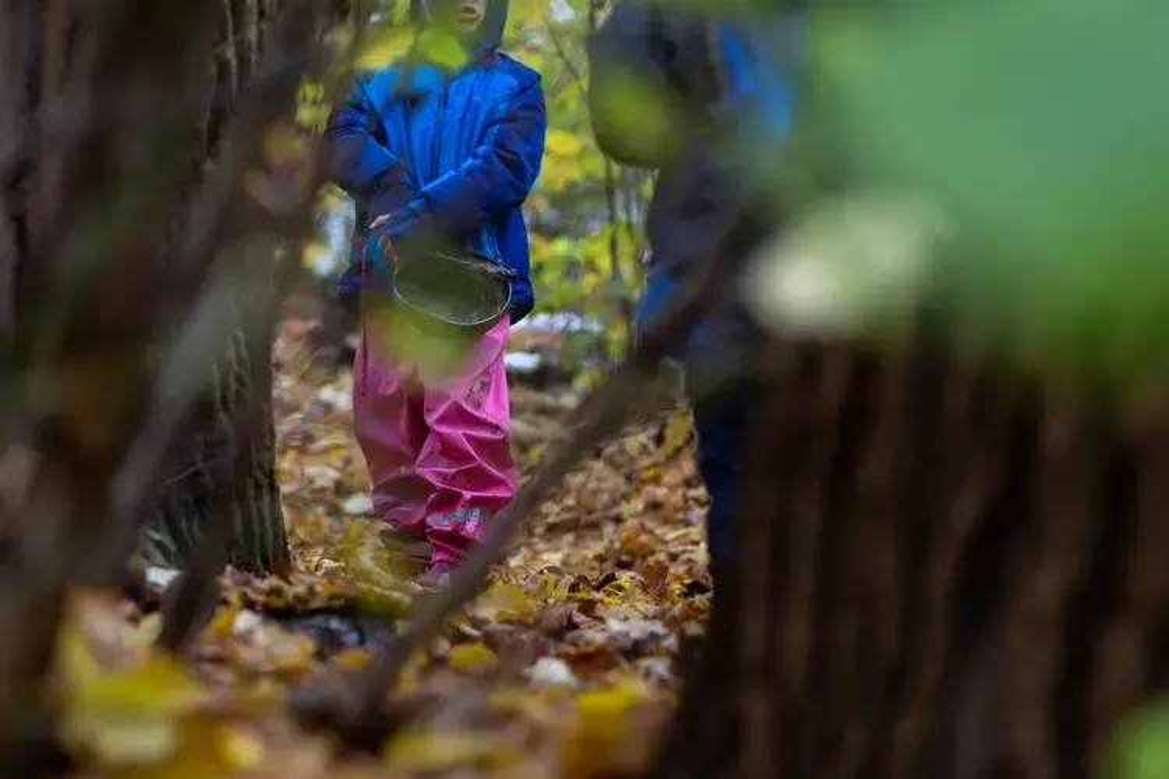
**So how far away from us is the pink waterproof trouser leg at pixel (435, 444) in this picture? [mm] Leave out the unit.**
3033

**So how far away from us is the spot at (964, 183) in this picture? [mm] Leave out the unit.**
1089

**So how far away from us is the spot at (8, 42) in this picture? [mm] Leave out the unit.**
1662

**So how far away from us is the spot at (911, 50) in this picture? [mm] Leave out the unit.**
1118

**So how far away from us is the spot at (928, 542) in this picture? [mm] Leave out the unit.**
1408

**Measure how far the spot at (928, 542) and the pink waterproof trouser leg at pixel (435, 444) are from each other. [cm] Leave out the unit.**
170.7

